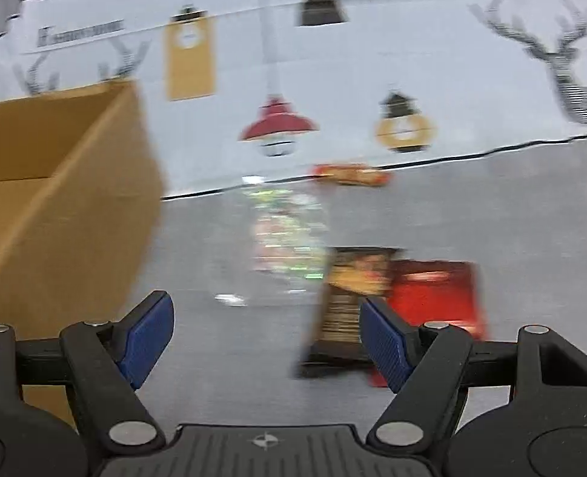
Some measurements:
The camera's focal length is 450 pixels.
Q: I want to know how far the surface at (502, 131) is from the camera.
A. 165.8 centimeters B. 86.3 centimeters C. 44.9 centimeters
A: C. 44.9 centimeters
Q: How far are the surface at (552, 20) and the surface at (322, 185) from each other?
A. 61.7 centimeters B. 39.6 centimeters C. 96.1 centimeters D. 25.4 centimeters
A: B. 39.6 centimeters
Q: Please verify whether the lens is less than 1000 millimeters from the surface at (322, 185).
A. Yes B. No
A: A. Yes
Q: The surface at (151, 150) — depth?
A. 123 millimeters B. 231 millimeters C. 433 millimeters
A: C. 433 millimeters
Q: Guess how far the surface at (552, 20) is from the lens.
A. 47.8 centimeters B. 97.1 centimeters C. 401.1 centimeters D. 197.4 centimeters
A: A. 47.8 centimeters
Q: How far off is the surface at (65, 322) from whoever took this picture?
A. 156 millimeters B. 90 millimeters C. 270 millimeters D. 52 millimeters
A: C. 270 millimeters
